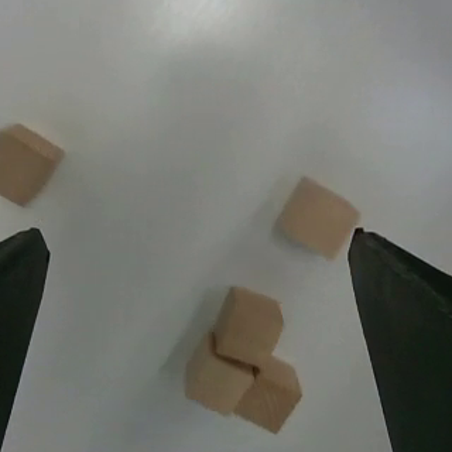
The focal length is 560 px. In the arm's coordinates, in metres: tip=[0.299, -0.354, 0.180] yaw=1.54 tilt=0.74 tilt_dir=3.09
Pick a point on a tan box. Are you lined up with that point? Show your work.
Tan box: at (273, 399)
Spot straight below the gripper: (200, 168)
Offset right in the picture ~ 0.041 m
Offset up in the picture ~ -0.131 m
Picture right, in the arm's axes = (cos(yaw), sin(yaw)) = (cos(1.54), sin(1.54)) = (0.031, 1.000)
Picture up, in the arm's axes = (-sin(yaw), cos(yaw)) = (-1.000, 0.031)
Move = offset right * picture right + offset up * picture up = 0.041 * (0.031, 1.000) + (-0.131) * (-1.000, 0.031) = (0.132, 0.037) m
New position = tip + move = (0.299, -0.354) + (0.132, 0.037) = (0.431, -0.317) m
Distance to move = sqrt(0.132**2 + 0.037**2) = 0.137 m
Lined up (within 0.02 m)? 0.137 >= 0.02, so no
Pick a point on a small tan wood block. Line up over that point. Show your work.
Small tan wood block: at (216, 382)
Spot straight below the gripper: (200, 168)
Offset right in the picture ~ 0.009 m
Offset up in the picture ~ -0.119 m
Picture right, in the arm's axes = (cos(yaw), sin(yaw)) = (cos(1.54), sin(1.54)) = (0.031, 1.000)
Picture up, in the arm's axes = (-sin(yaw), cos(yaw)) = (-1.000, 0.031)
Move = offset right * picture right + offset up * picture up = 0.009 * (0.031, 1.000) + (-0.119) * (-1.000, 0.031) = (0.119, 0.005) m
New position = tip + move = (0.299, -0.354) + (0.119, 0.005) = (0.418, -0.349) m
Distance to move = sqrt(0.119**2 + 0.005**2) = 0.119 m
Lined up already (within 0.02 m)? 0.119 >= 0.02, so no
